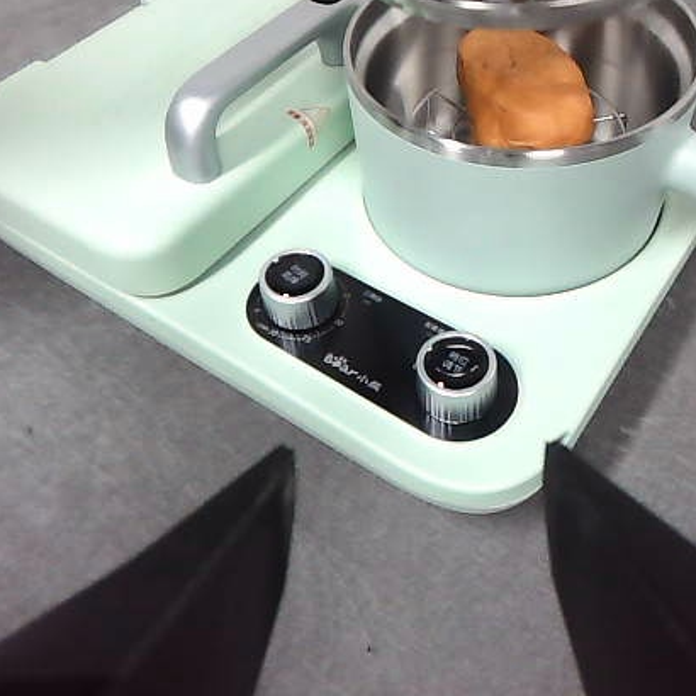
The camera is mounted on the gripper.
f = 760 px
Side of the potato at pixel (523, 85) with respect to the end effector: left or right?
right

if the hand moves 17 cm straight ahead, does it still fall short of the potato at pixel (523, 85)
yes

